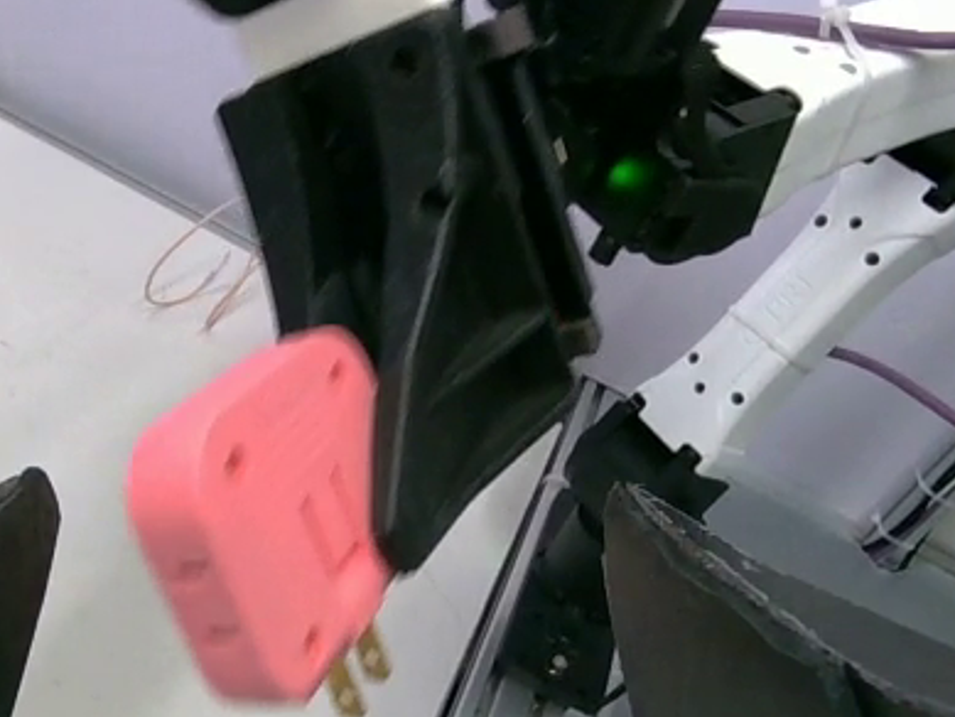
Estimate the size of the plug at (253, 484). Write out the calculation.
True size ≈ 6.0 cm
Endpoints: (243, 361), (273, 701)
Size in the image = √((273 − 243)² + (701 − 361)²) = 341 px
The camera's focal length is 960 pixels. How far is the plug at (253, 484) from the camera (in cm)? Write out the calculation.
Depth = focal length × true size ÷ size in the image = 960 × 6.0 ÷ 341 = 16.9 cm
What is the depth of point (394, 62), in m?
0.217
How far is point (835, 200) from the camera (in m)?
0.519
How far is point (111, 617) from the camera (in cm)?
52.2
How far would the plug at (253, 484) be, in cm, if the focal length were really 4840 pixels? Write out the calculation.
Depth = focal length × true size ÷ size in the image = 4840 × 6.0 ÷ 341 = 85.2 cm
